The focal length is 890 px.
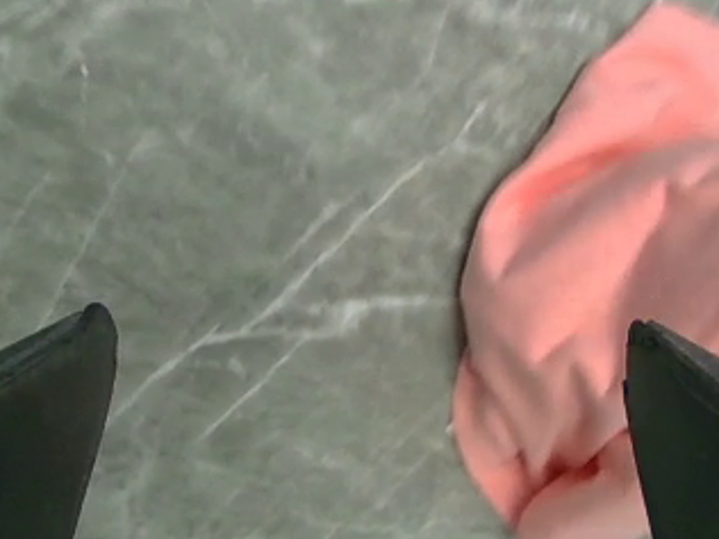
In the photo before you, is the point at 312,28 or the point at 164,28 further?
the point at 312,28

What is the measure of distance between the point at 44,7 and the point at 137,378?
13.0cm

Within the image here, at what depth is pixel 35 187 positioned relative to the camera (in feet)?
0.97

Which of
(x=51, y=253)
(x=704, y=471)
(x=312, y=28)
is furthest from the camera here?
(x=312, y=28)

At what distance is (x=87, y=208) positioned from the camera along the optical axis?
1.003 ft

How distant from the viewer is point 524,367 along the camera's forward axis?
14.83 inches

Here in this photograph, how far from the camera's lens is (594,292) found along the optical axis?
371 mm

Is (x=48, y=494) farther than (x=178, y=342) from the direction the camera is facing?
No

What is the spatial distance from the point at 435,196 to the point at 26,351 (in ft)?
0.93

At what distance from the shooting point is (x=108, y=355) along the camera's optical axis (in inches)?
6.02

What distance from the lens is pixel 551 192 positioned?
40.7 centimetres

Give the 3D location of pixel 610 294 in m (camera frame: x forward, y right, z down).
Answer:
(0.372, 0.106, 0.010)

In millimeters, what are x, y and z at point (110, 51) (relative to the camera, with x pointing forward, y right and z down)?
(307, -86, -75)

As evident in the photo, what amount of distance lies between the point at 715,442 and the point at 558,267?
0.892 feet

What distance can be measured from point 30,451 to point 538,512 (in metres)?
0.34

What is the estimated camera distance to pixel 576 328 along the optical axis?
0.37m

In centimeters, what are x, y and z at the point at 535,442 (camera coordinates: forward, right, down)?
(40.3, 8.0, 7.8)

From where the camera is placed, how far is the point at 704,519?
0.357 feet

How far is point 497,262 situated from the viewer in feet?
1.25

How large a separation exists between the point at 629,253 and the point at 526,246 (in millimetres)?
43

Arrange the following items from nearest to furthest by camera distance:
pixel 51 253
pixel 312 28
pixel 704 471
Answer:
pixel 704 471
pixel 51 253
pixel 312 28

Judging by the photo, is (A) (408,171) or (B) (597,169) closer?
(A) (408,171)

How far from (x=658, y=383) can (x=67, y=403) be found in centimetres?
8.6
